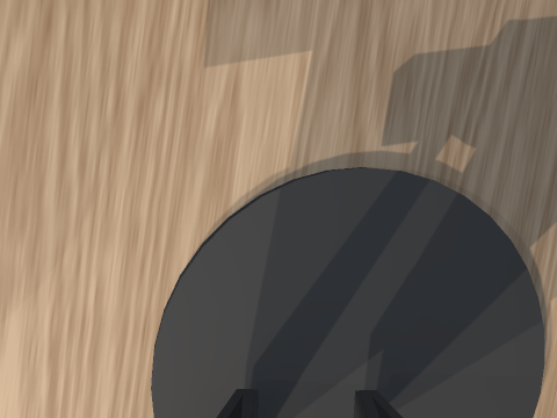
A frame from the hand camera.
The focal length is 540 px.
How far do you reckon the point at (263,48) is from the coaster at (353,307)? Answer: around 6.3 centimetres
How far do you reckon the point at (349,65) is from the point at (335,375)? Answer: around 7.3 centimetres
How far do you reckon the point at (222,98) is from the point at (26,235)? Answer: around 5.2 centimetres
How far do you reckon the point at (171,294) is from the point at (527,353)? Answer: around 9.1 centimetres
What's the z-distance of the coaster at (353,307) from the camera? Answer: around 12.8 centimetres
